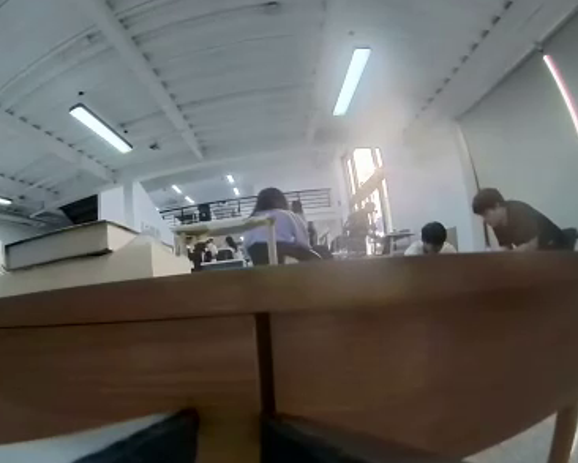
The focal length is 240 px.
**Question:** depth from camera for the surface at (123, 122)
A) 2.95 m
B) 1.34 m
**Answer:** A)

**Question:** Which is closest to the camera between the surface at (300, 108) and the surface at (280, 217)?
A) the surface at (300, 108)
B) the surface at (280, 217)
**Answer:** B)

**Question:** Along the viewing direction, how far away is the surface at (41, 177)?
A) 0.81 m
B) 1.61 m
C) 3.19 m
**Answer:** C)

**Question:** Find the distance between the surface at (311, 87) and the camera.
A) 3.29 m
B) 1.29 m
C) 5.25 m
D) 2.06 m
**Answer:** A)

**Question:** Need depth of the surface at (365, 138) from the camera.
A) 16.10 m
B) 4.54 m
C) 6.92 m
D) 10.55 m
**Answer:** B)

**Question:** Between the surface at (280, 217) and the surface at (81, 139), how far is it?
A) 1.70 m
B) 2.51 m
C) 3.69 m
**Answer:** C)

